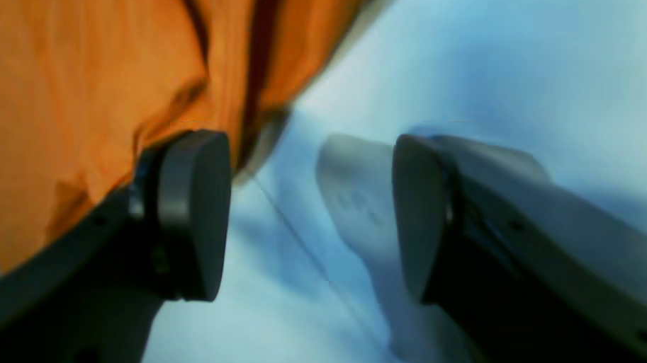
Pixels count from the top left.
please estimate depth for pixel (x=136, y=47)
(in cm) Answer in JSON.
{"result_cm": 18.1}
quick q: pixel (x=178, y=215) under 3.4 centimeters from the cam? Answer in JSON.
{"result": false}
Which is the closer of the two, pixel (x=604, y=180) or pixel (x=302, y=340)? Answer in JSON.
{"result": "pixel (x=604, y=180)"}
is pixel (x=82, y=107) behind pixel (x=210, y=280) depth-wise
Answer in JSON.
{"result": true}
